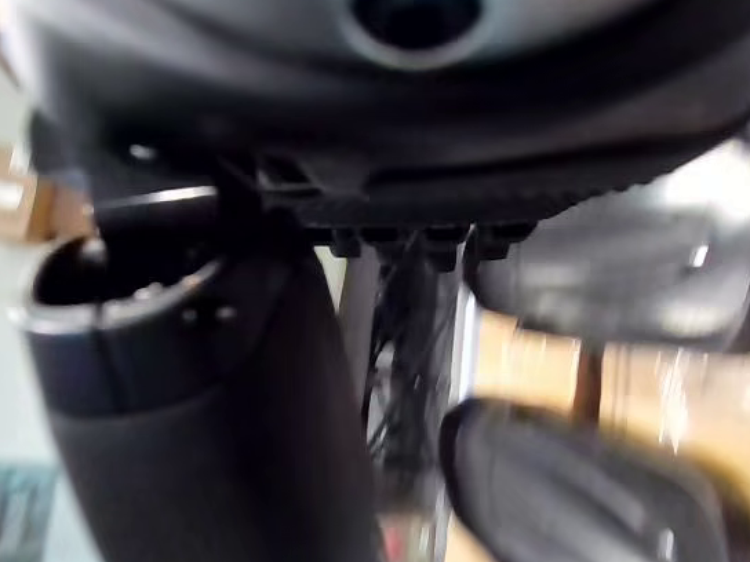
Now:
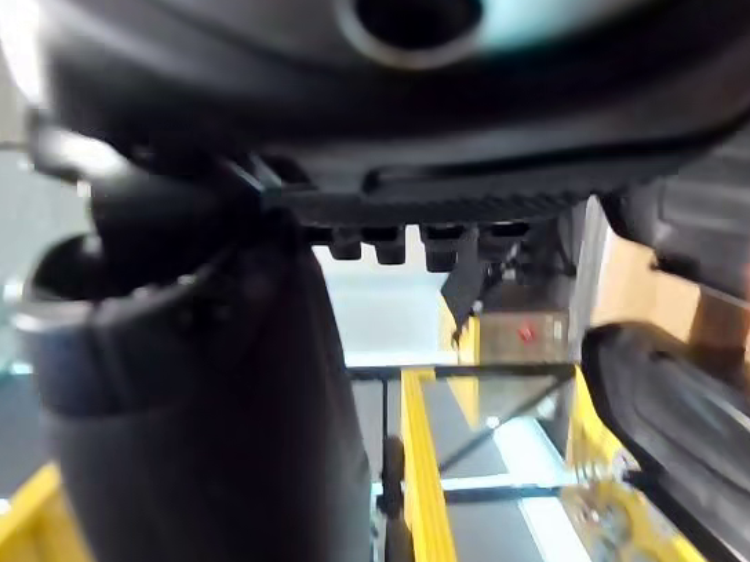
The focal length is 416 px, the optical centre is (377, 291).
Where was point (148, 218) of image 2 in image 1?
on the gripper
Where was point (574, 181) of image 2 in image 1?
on the gripper
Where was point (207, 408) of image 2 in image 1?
on the gripper
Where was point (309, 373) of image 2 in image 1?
on the gripper
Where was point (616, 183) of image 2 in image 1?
on the gripper
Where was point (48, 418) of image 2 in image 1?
on the gripper
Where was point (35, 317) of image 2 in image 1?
on the gripper
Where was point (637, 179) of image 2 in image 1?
on the gripper
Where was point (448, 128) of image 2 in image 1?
on the gripper
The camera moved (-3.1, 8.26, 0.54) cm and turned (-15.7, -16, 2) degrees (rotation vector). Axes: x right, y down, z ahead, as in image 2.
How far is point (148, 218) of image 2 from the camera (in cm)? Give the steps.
In image 1: it moves with the camera, so can't triangulate
Depth ≈ 5.1 cm
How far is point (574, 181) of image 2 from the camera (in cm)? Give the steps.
In image 1: it moves with the camera, so can't triangulate
Depth ≈ 6.2 cm
